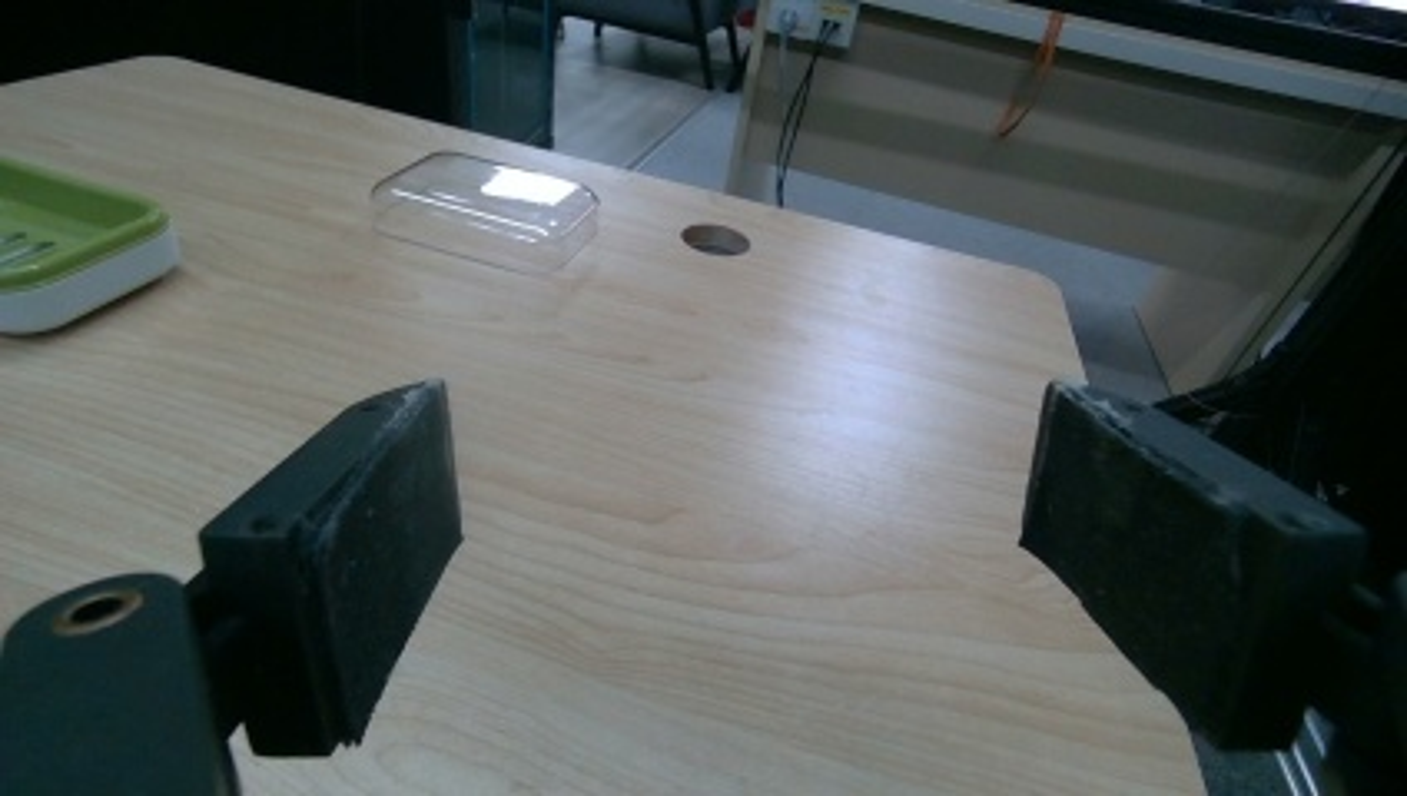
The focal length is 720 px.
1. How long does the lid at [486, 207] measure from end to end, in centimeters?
I make the lid at [486, 207] about 13.2 centimeters.
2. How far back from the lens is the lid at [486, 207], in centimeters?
Looks like 43.9 centimeters.
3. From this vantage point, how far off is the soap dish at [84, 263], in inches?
Somewhere near 12.8 inches.
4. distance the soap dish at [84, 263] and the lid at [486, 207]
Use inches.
Straight line: 7.7 inches.
